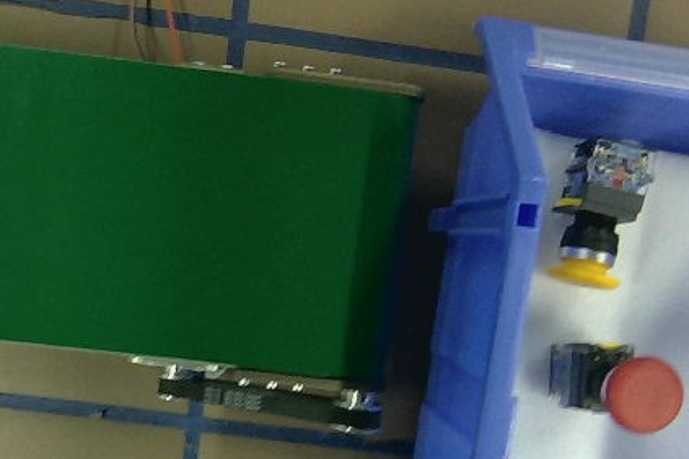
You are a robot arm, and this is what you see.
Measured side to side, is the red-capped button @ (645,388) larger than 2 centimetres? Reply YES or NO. YES
